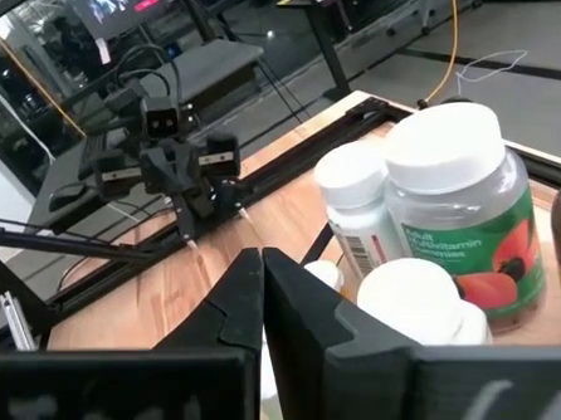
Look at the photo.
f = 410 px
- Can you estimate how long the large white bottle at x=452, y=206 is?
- roughly 4.9 inches
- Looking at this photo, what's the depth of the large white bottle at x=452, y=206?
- roughly 7.2 inches
